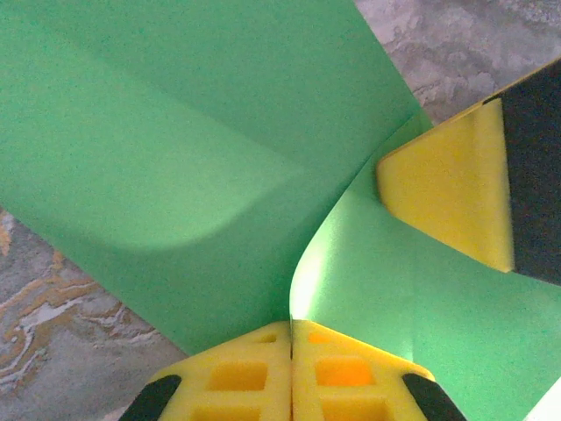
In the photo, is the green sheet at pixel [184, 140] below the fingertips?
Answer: No.
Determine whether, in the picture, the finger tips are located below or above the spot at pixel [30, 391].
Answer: In the picture, the finger tips are above the spot at pixel [30, 391].
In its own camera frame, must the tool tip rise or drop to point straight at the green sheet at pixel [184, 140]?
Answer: Up, in the camera frame.
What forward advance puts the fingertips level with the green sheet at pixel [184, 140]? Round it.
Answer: Roughly 1 cm.
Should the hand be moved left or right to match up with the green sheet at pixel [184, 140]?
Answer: That's left.
